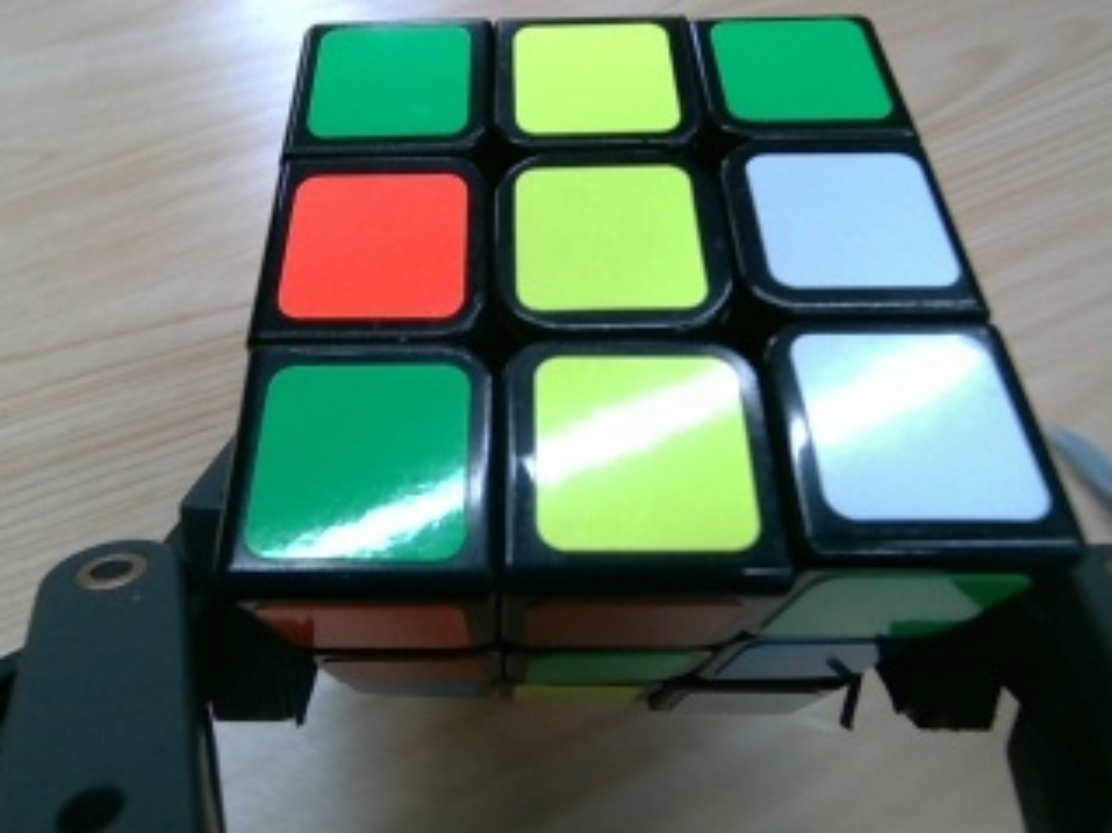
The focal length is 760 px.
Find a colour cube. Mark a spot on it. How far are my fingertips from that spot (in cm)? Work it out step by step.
Where the fingertips would meet: pixel (558, 464), depth ≈ 11.4 cm
Colour cube: pixel (646, 472), depth ≈ 6.1 cm
Ahead = object depth - fingertip depth = 6.1 - 11.4 = -5.3 cm
Right of the fingertips ≈ 0.3 cm
Down from the fingertips ≈ -0.3 cm
Straight-line distance = √(ahead² + right² + down²) = √((-5.3)² + 0.3² + (-0.3)²) = 5.3 cm
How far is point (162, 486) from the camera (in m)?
0.139
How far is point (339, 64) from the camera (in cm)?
8.5
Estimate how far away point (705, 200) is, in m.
0.074
